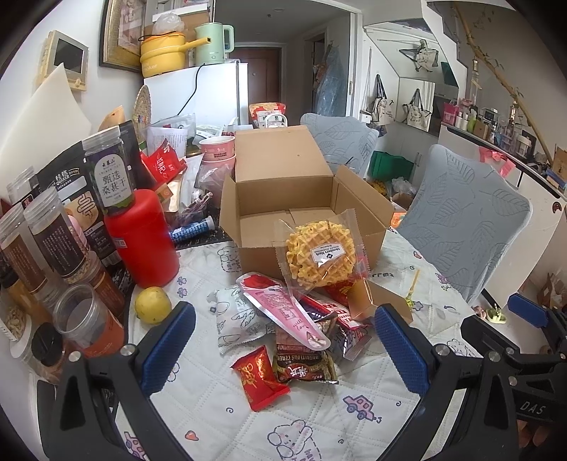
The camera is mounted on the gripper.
Report the depth value at pixel (x=341, y=373). Give it in inches. -> 8.7
Compared with pixel (x=409, y=274), is pixel (x=370, y=154) closer to the camera? (yes/no) -> no
Please tell me the depth of pixel (x=173, y=207) as seen from the camera. Give it in inches. -> 16.7
what is distance of pixel (x=377, y=183) to the camera
Give it in inches. -> 84.8
Camera-to-pixel (x=128, y=195) range? Give it in inches. -> 9.5
Pixel (x=141, y=247) is how far from the camera? Give it in inches. -> 10.8
